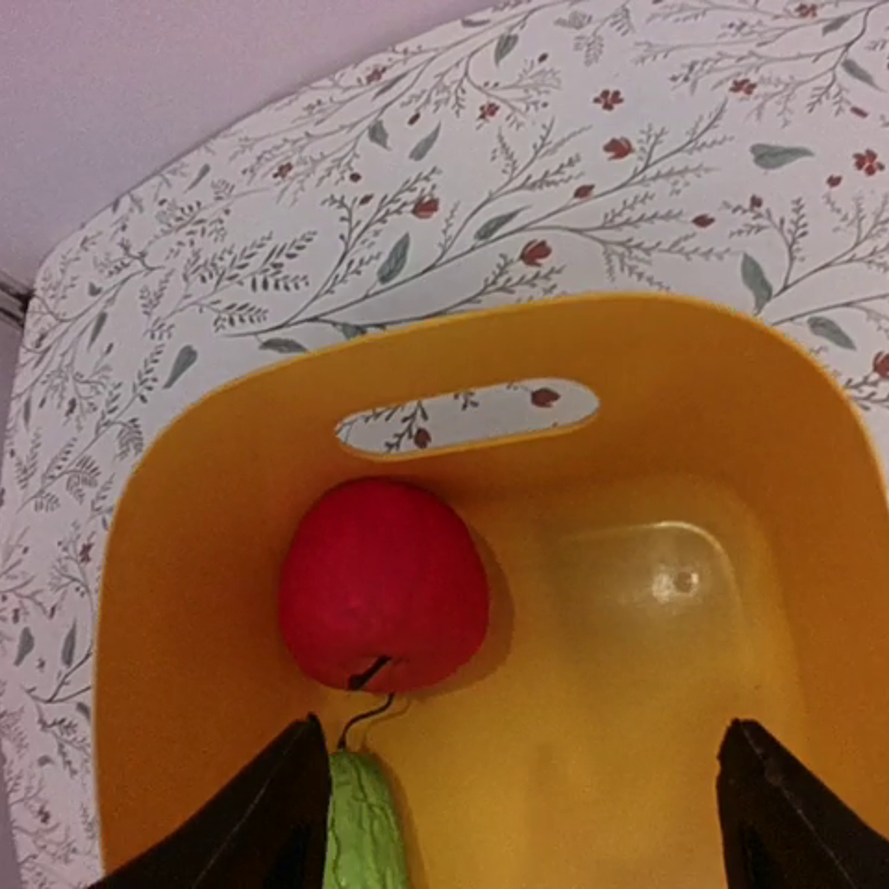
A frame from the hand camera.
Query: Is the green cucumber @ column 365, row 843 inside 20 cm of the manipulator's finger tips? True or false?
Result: True.
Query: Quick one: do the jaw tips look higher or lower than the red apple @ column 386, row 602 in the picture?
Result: Lower.
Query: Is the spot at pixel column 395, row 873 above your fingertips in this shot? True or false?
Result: False.
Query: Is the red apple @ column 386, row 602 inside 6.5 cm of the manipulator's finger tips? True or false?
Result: False.
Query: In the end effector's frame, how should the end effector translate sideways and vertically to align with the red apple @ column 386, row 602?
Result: Left by 4.2 cm, then down by 3.7 cm.
